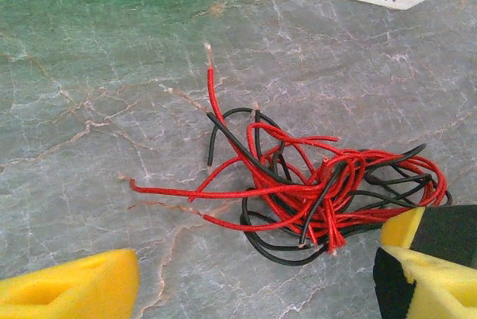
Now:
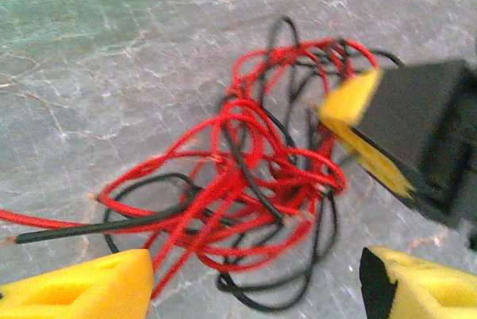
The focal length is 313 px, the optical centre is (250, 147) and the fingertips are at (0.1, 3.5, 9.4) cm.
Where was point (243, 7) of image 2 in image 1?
[313, 58]
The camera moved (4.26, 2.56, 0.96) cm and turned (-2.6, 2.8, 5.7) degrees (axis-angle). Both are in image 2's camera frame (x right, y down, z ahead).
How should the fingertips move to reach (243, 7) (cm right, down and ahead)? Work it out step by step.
Match in image 1: (313, 58)
Lens distortion: small
With the camera's turn undone = (313, 58) rotated by (2.6, -2.8, -5.7) degrees = (288, 38)
Parallax in x = 288 - 243 = 45 px
Pixels from centre = 288 - 250 = 38 px
Depth = (focal length × move right - pixels from centre × move ahead) / parallax = (313 × 4.26 - 38 × 0.96) / 45 = (1333.38 - 36.48) / 45 = 1296.9 / 45 = 28.8 cm
Right of the camera = (x - centre x) × depth / focal length = (243 - 250) × 28.8 / 313 = -0.6 cm
Down from the camera = (y - centre y) × depth / focal length = (7 - 147) × 28.8 / 313 = -12.9 cm
Offset = (right, down, depth) - fingertips = (-0.6, -12.9, 28.8) - (0.1, 3.5, 9.4) = (-0.7, -16.4, 19.4) cm
Between the fingers? no
